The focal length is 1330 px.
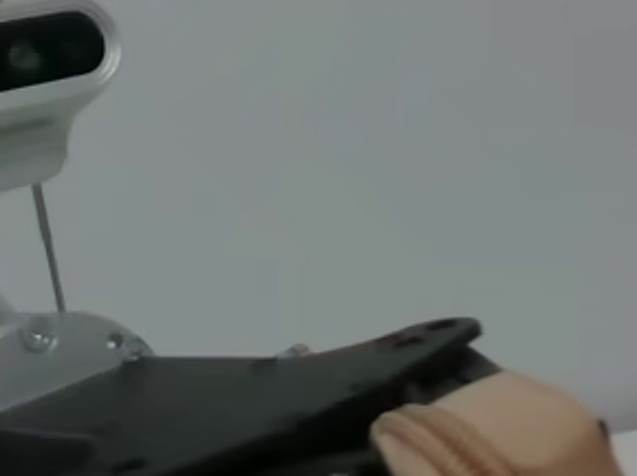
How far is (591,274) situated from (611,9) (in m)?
0.150

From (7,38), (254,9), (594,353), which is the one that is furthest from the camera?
(594,353)

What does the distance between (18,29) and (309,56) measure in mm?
406

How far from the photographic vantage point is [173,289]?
71.5 cm

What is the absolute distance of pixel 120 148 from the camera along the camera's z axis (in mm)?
684

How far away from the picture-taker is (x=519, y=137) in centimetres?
72.2

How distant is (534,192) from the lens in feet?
2.412

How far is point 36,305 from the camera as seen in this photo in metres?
0.704

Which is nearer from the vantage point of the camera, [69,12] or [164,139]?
[69,12]

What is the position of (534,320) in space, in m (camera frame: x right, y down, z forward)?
(0.123, 0.047, 0.761)

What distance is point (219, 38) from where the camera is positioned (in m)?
0.674

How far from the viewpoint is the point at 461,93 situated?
0.708 meters

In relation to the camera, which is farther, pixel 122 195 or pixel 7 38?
pixel 122 195

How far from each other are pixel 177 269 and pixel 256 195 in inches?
2.32

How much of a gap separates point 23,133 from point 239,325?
1.432 ft

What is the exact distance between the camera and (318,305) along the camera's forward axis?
0.734m

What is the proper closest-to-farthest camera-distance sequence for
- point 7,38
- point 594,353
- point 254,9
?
1. point 7,38
2. point 254,9
3. point 594,353

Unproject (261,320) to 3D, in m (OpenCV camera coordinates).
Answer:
(-0.031, 0.045, 0.730)

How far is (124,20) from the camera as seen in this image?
66.2 cm

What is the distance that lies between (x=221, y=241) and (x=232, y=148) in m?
0.051

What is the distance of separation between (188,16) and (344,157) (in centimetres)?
11.2

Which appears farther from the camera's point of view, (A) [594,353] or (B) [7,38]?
(A) [594,353]

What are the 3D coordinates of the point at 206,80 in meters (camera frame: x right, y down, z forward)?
(-0.057, -0.081, 0.680)
